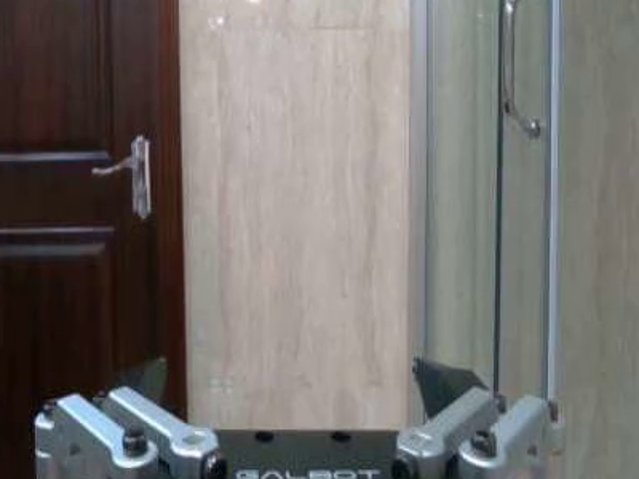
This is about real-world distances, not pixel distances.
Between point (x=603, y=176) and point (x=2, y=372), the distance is 57.1in.
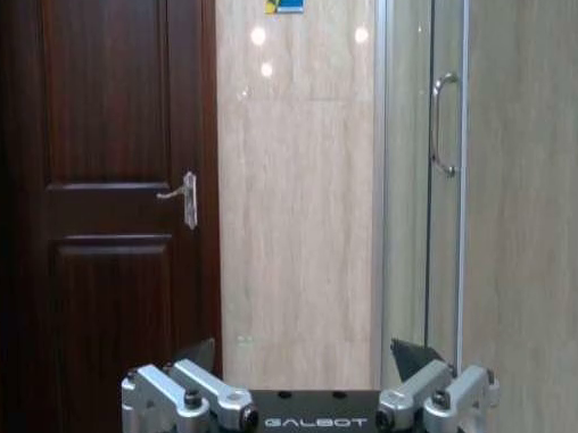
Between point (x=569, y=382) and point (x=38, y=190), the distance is 75.8in.
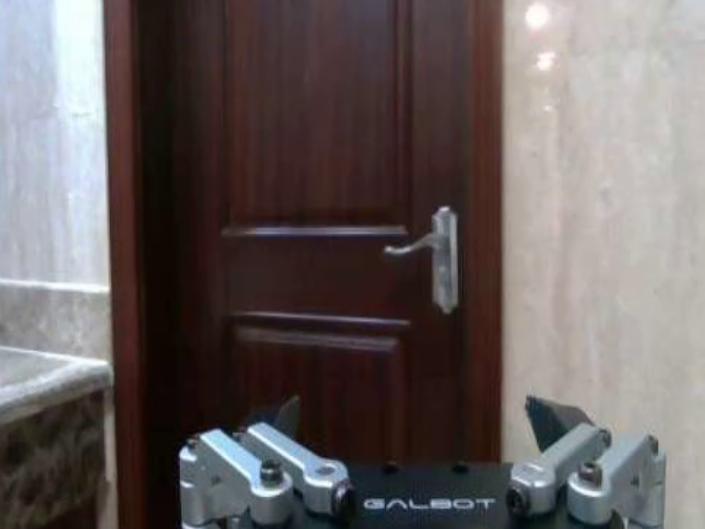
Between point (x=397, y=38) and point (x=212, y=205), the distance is 19.2in.
